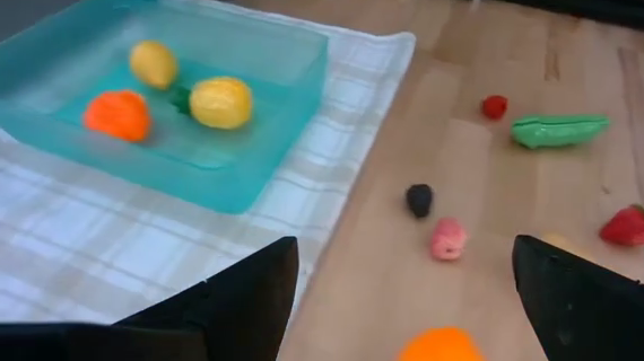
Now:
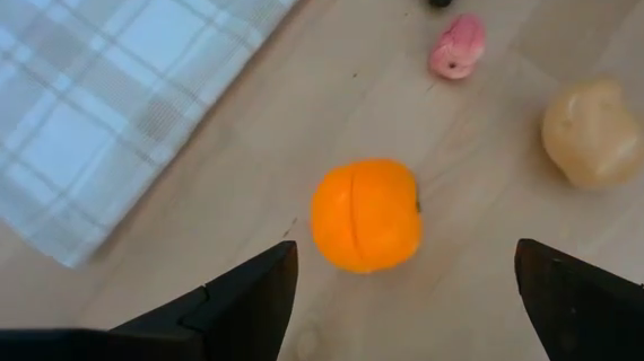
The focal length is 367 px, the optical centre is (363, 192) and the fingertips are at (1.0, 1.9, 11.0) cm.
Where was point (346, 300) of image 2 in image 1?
out of view
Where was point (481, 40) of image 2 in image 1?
[462, 229]
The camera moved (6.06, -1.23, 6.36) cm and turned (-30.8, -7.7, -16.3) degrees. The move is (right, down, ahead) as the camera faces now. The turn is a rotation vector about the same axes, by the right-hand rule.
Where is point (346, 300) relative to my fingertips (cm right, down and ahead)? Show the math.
Same point in image 1: out of view, so can't triangulate
Estimated depth ≈ 19.3 cm
Right of the camera = (x − centre x) × depth ÷ focal length = (346 − 363) × 19.3 ÷ 367 = -0.9 cm
Down from the camera = (y − centre y) × depth ÷ focal length = (300 − 192) × 19.3 ÷ 367 = 5.7 cm
Offset = (right, down, depth) − fingertips = (-0.9, 5.7, 19.3) − (1.0, 1.9, 11.0) = (-1.9, 3.8, 8.3) cm
Is that point where the fingertips would close? no
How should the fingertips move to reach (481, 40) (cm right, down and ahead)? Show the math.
Same point in image 1: (462, 229)
Lens distortion: small
With the camera's turn undone = (462, 229) rotated by (30.8, 7.7, 16.3) degrees = (542, 60)
Parallax in x = 542 − 481 = 61 px
Pixels from centre = 542 − 363 = 179 px
Depth = (focal length × move right − pixels from centre × move ahead) ÷ parallax = (367 × 6.06 − 179 × 6.36) ÷ 61 = (2224.02 − 1138.44) ÷ 61 = 1085.58 ÷ 61 = 17.8 cm
Right of the camera = (x − centre x) × depth ÷ focal length = (481 − 363) × 17.8 ÷ 367 = 5.7 cm
Down from the camera = (y − centre y) × depth ÷ focal length = (40 − 192) × 17.8 ÷ 367 = -7.4 cm
Offset = (right, down, depth) − fingertips = (5.7, -7.4, 17.8) − (1.0, 1.9, 11.0) = (4.7, -9.3, 6.8) cm
Is that point where the fingertips would close? no
